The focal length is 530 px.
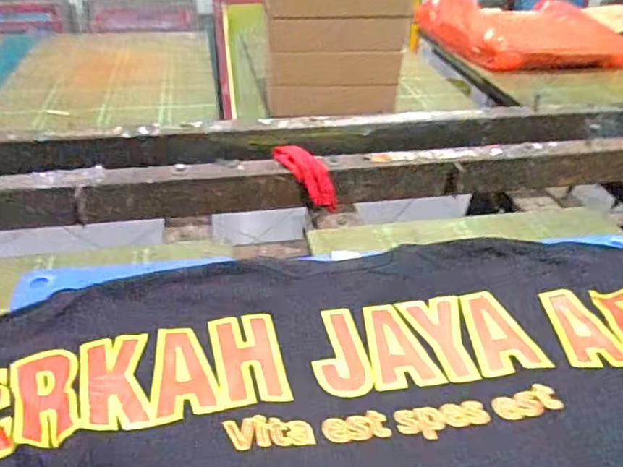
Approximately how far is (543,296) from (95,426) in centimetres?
42.7

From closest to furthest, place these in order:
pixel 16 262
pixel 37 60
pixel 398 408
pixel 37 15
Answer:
pixel 398 408, pixel 16 262, pixel 37 60, pixel 37 15

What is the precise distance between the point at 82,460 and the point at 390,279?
1.064 feet

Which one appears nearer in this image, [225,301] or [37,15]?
[225,301]

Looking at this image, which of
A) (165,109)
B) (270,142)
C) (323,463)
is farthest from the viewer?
(165,109)

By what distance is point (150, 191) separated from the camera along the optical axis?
25.86 inches

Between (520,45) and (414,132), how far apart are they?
0.758 meters

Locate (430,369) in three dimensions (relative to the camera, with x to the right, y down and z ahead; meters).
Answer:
(0.105, 0.120, 0.472)

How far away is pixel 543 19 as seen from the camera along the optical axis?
137.7 centimetres

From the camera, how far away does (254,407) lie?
1.395 feet

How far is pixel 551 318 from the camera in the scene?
0.519 m

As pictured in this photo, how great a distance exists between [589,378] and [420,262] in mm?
193

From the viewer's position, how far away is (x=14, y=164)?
2.224ft

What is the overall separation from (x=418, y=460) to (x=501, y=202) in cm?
45.5

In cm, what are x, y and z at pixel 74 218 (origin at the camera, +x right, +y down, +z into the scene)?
(-28.7, -1.8, 64.7)

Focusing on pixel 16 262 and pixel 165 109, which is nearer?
pixel 16 262

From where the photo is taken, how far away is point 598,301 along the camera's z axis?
0.534 m

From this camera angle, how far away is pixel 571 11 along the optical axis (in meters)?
1.363

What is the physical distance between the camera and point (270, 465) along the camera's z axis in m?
0.387

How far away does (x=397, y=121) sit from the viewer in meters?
0.817

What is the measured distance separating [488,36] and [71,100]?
84.5 centimetres

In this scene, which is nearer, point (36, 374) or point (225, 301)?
point (36, 374)

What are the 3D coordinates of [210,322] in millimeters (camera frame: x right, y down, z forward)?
(-95, 83, 500)
